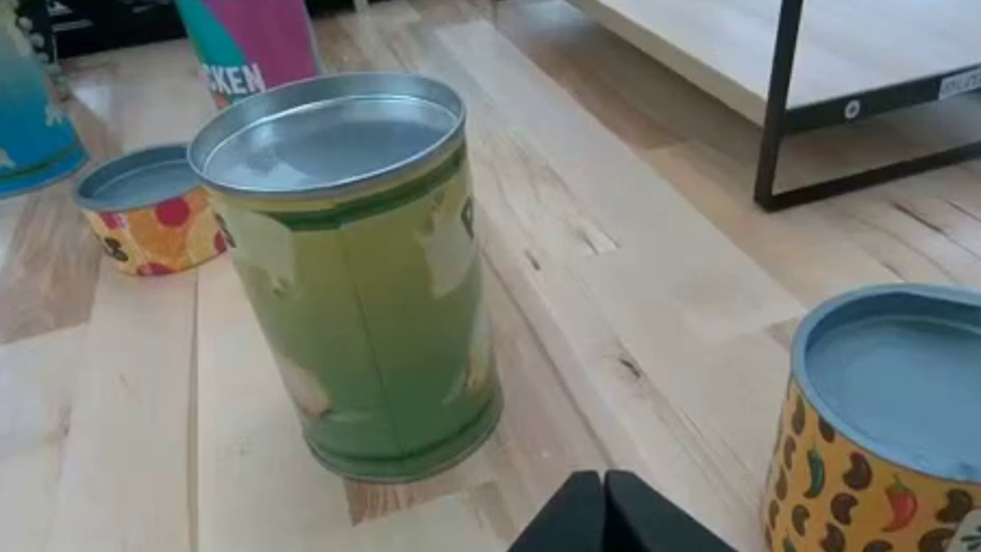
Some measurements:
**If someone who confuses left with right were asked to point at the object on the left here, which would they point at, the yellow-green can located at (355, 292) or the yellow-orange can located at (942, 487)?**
the yellow-orange can

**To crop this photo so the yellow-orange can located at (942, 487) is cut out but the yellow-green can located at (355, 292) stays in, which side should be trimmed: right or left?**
right

